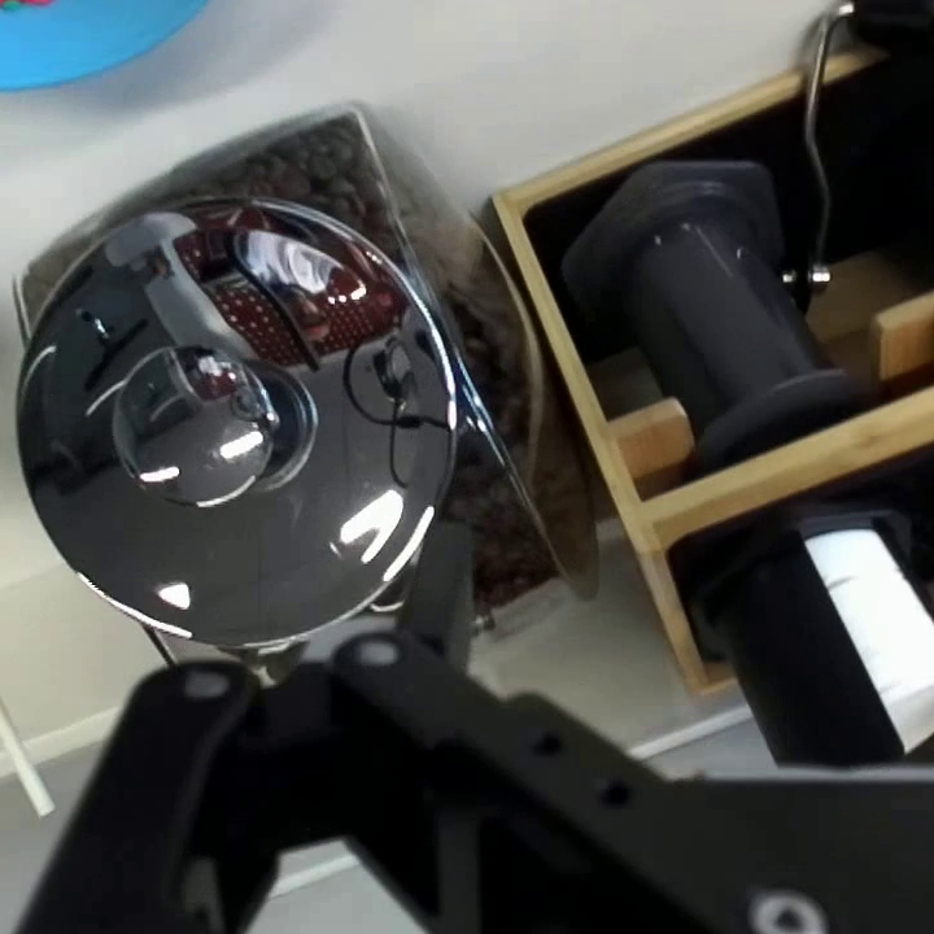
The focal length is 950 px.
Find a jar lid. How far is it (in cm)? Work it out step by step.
Location: (241, 384)
Edges: (145, 622), (325, 216)
Span in pixels = sqrt((325 - 145)^2 + (622 - 216)^2) = 444 px
True span ≈ 12.7 cm
Depth = focal length * true span / span in pixels = 950 * 12.7 / 444 = 27.2 cm
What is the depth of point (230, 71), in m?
0.353
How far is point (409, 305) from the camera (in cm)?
27.0
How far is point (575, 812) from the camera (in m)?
0.081
